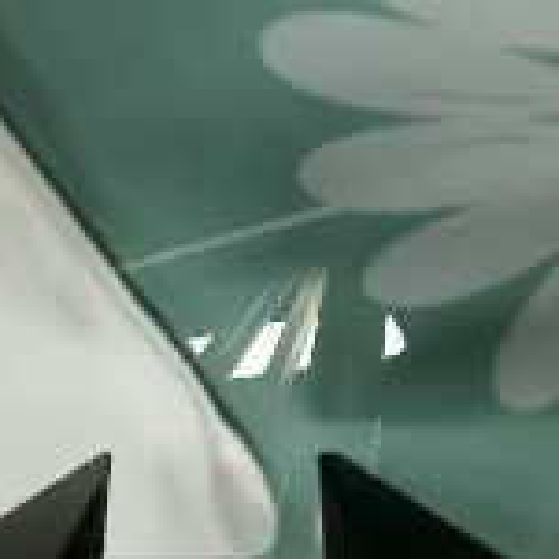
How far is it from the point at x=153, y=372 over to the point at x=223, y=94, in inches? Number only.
3.0
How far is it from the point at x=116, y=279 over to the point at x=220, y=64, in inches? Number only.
2.5
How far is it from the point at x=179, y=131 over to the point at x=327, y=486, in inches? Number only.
3.3
